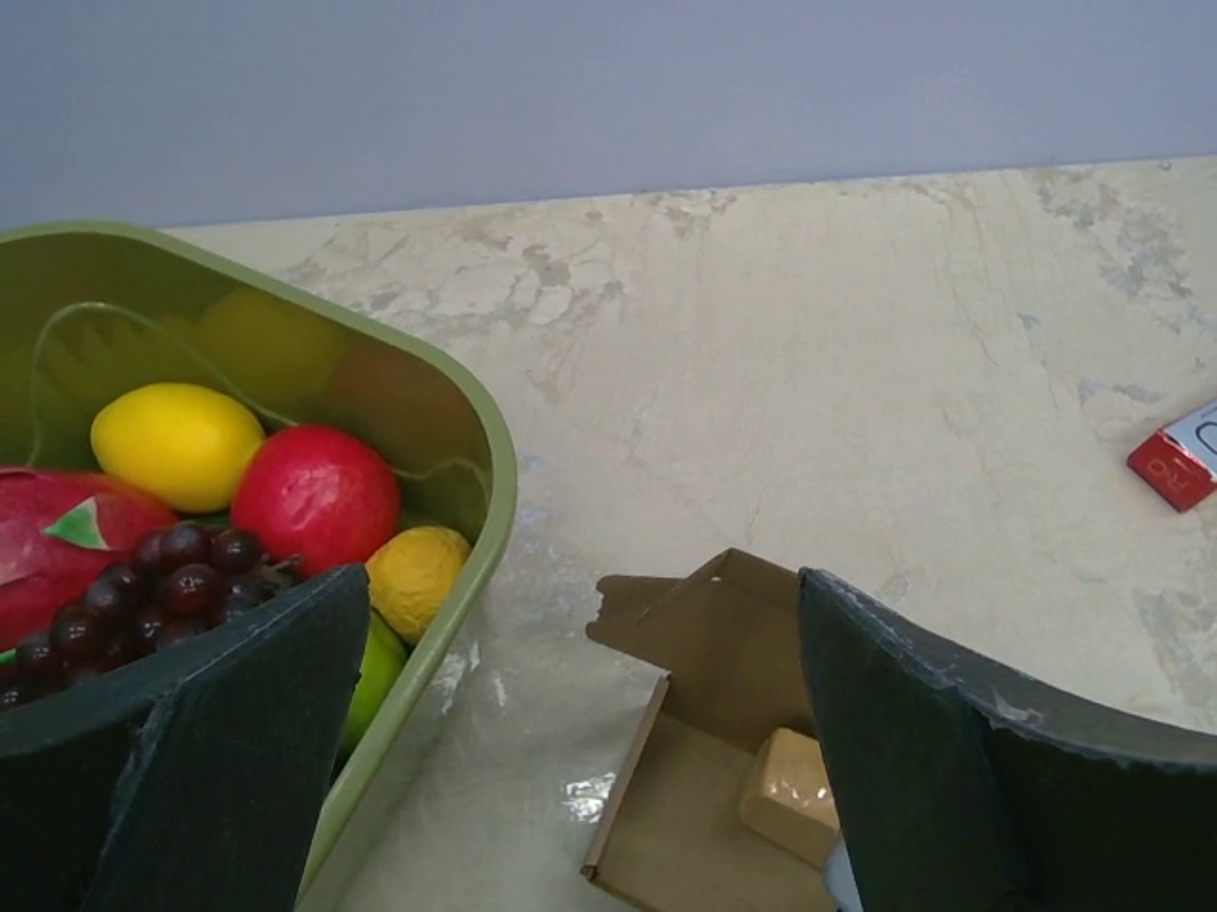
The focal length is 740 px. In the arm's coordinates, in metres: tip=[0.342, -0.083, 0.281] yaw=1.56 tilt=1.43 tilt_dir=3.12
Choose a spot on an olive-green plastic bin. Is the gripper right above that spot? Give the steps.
Olive-green plastic bin: pixel (111, 308)
Spot straight below the gripper: (564, 804)
Error right in the picture: about -0.234 m
Error up in the picture: about 0.205 m
Picture right, in the arm's axes = (cos(yaw), sin(yaw)) = (cos(1.56), sin(1.56)) = (0.011, 1.000)
Picture up, in the arm's axes = (-sin(yaw), cos(yaw)) = (-1.000, 0.011)
Move = error right * picture right + error up * picture up = -0.234 * (0.011, 1.000) + 0.205 * (-1.000, 0.011) = (-0.208, -0.232) m
Target = tip + move = (0.342, -0.083) + (-0.208, -0.232) = (0.134, -0.315) m
Distance to move = sqrt((-0.208)^2 + (-0.232)^2) = 0.312 m
Lined up (within 0.02 m)? 0.312 >= 0.02, so no
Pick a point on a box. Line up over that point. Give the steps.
Box: pixel (674, 850)
Spot straight below the gripper: (564, 804)
Error right in the picture: about 0.055 m
Error up in the picture: about -0.020 m
Picture right, in the arm's axes = (cos(yaw), sin(yaw)) = (cos(1.56), sin(1.56)) = (0.011, 1.000)
Picture up, in the arm's axes = (-sin(yaw), cos(yaw)) = (-1.000, 0.011)
Move = error right * picture right + error up * picture up = 0.055 * (0.011, 1.000) + (-0.020) * (-1.000, 0.011) = (0.021, 0.055) m
Target = tip + move = (0.342, -0.083) + (0.021, 0.055) = (0.363, -0.028) m
Distance to move = sqrt(0.021^2 + 0.055^2) = 0.059 m
Lined up before moving (within 0.02 m)? 0.059 >= 0.02, so no
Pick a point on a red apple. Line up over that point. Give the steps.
Red apple: pixel (318, 494)
Spot straight below the gripper: (564, 804)
Error right in the picture: about -0.118 m
Error up in the picture: about 0.115 m
Picture right, in the arm's axes = (cos(yaw), sin(yaw)) = (cos(1.56), sin(1.56)) = (0.011, 1.000)
Picture up, in the arm's axes = (-sin(yaw), cos(yaw)) = (-1.000, 0.011)
Move = error right * picture right + error up * picture up = -0.118 * (0.011, 1.000) + 0.115 * (-1.000, 0.011) = (-0.116, -0.117) m
Target = tip + move = (0.342, -0.083) + (-0.116, -0.117) = (0.226, -0.200) m
Distance to move = sqrt((-0.116)^2 + (-0.117)^2) = 0.165 m
Lined up before moving (within 0.02 m)? 0.165 >= 0.02, so no
